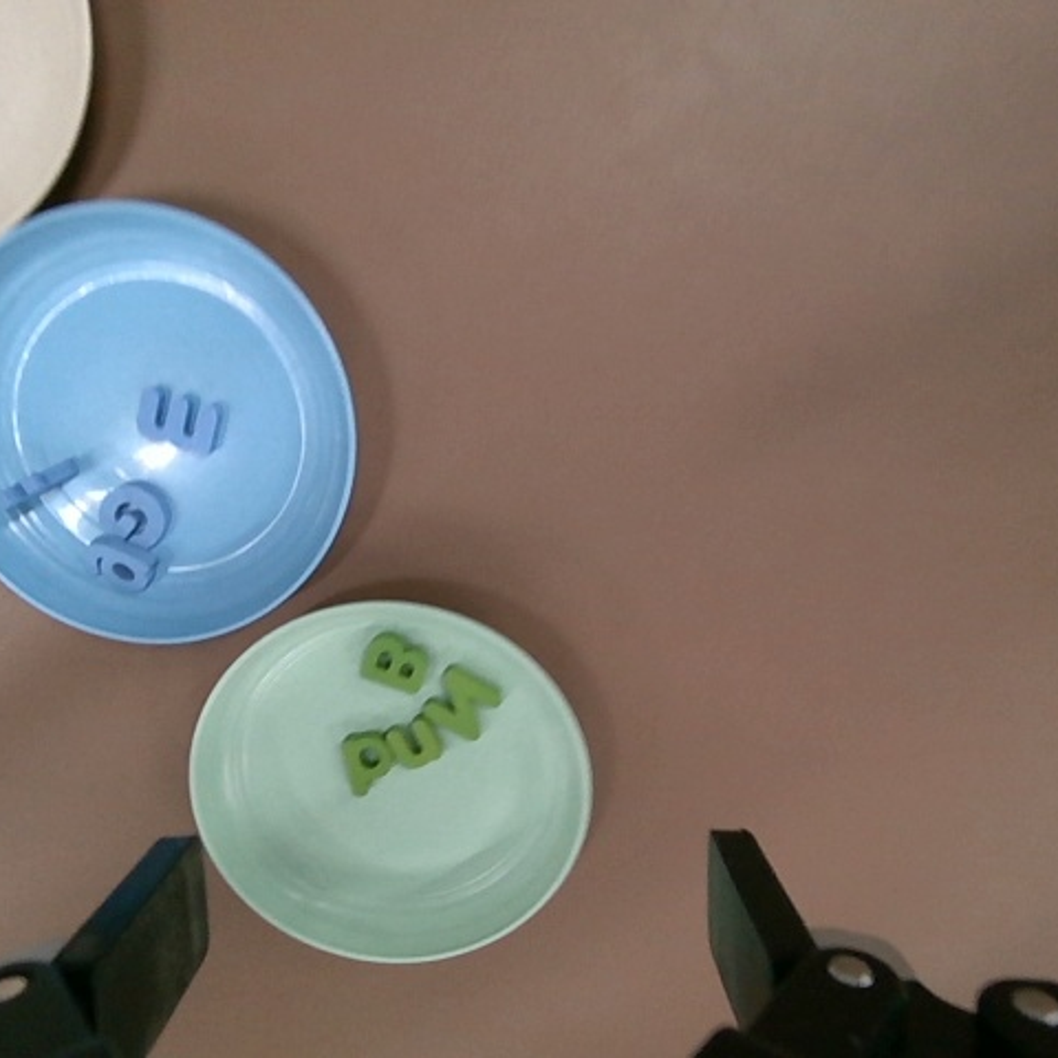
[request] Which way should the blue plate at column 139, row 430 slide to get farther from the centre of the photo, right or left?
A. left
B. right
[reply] A
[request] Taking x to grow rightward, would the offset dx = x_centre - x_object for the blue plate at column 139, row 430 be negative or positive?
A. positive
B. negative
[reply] A
